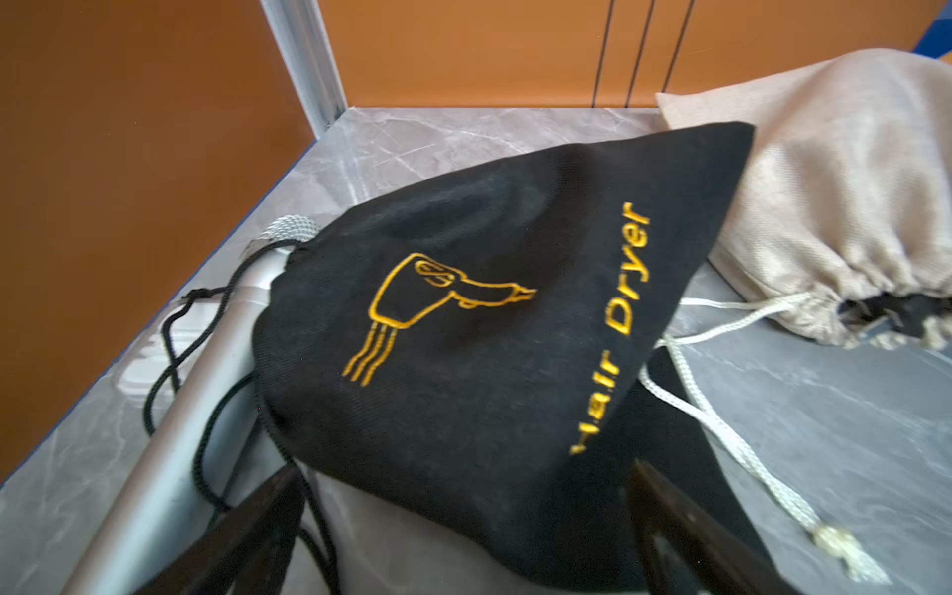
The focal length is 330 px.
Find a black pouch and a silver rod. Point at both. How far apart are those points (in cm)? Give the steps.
Black pouch: at (489, 335), depth ~ 10.8 cm
Silver rod: at (207, 385), depth ~ 14.4 cm
Gap in the image plane ~ 12.2 cm
Depth gap = 14.4 - 10.8 = 3.6 cm
Straight-line distance = sqrt(gap in the image plane**2 + depth gap**2) = sqrt(12.2**2 + 3.6**2) = 12.7 cm
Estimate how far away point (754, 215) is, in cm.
17.7
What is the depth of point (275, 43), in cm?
36.7
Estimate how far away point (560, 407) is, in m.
0.103
